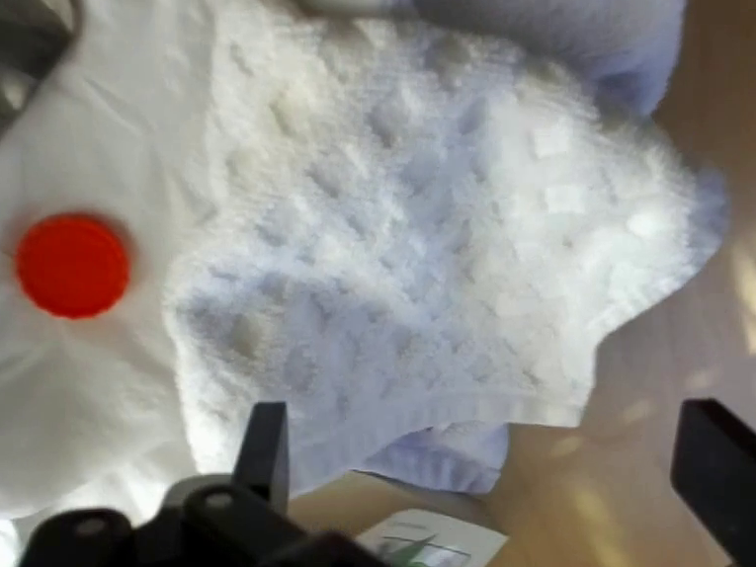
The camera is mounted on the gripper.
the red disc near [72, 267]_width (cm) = 3.4
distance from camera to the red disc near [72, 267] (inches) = 8.9
